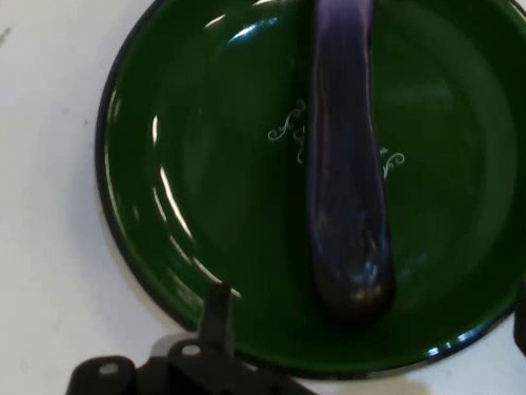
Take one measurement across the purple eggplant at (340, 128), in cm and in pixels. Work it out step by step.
Real size ≈ 3.2 cm
Edges: (307, 130), (374, 126)
Size in the image = sqrt((374 - 307)^2 + (130 - 126)^2) = 67 px
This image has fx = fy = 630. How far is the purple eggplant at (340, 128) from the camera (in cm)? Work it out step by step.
Depth = focal length * real size / size in the image = 630 * 3.2 / 67 = 30.1 cm
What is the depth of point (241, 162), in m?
0.328
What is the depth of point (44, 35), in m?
0.361
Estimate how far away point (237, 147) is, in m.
0.330
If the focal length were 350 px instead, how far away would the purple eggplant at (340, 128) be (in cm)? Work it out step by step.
Depth = focal length * real size / size in the image = 350 * 3.2 / 67 = 16.7 cm
